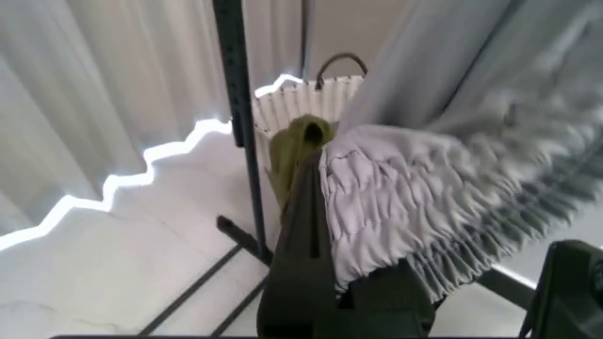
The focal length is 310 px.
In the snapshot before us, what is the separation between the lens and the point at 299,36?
1624 mm

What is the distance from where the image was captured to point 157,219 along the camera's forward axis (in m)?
1.084

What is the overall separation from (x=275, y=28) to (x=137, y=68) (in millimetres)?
713

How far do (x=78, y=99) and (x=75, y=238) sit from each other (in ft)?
1.491

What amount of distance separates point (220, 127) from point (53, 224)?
725 mm

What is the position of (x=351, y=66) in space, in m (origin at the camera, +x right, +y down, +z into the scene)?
(0.259, -0.495, 1.425)

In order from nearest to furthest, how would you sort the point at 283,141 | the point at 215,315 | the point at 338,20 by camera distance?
1. the point at 283,141
2. the point at 215,315
3. the point at 338,20

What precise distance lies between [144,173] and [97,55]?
1.503ft

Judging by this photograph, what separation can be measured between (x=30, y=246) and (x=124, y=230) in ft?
0.915

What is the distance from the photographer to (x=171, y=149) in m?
1.294

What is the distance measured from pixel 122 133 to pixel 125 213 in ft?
0.932

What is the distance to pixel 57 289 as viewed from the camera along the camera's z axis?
0.901m

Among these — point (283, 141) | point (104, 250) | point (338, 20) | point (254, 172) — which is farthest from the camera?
point (338, 20)

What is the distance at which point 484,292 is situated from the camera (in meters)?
0.876

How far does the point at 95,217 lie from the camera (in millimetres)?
1078

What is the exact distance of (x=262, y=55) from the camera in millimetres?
1501

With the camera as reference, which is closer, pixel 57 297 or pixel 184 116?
pixel 57 297

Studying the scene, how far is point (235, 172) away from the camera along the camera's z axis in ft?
4.103

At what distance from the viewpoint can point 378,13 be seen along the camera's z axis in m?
1.241

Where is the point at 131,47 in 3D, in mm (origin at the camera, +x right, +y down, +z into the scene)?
(-540, -413, 1006)

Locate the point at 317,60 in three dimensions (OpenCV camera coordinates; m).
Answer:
(0.108, -0.558, 1.528)

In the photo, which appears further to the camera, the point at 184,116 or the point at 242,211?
the point at 184,116

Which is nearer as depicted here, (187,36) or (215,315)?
(215,315)
